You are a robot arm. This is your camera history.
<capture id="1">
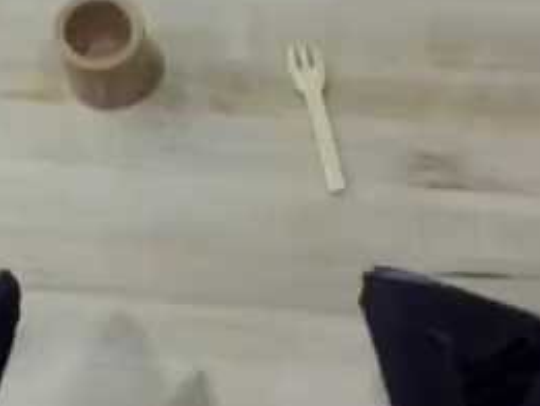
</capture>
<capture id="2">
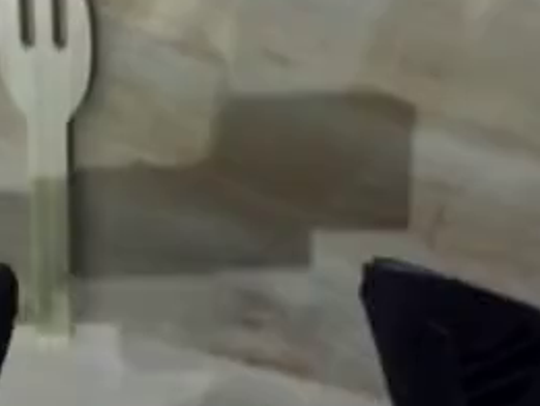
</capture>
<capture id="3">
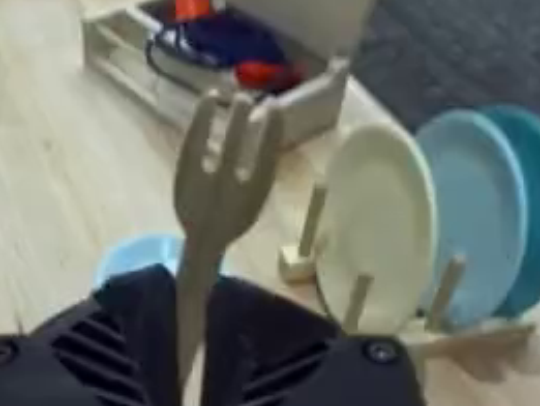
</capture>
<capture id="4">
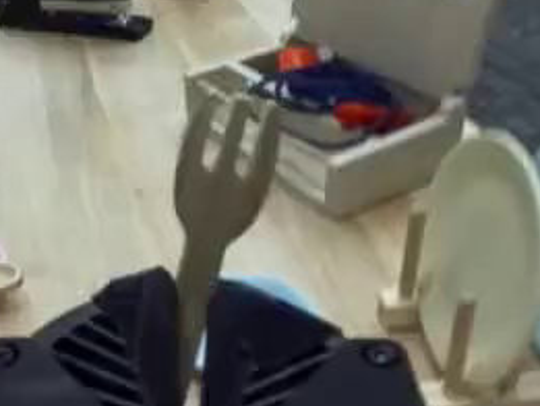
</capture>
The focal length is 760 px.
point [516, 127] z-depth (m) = 2.421
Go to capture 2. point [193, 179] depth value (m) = 0.224
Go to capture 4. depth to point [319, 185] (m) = 0.507
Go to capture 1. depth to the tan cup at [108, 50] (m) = 0.508
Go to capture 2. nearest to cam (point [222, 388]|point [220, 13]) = point [220, 13]
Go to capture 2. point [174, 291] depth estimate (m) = 0.238
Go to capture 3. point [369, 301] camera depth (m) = 0.392
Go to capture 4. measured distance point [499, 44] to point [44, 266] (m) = 2.757
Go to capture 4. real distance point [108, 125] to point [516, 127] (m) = 2.016
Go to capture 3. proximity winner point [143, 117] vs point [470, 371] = point [470, 371]
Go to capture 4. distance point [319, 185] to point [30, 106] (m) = 0.288
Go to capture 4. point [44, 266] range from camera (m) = 0.456
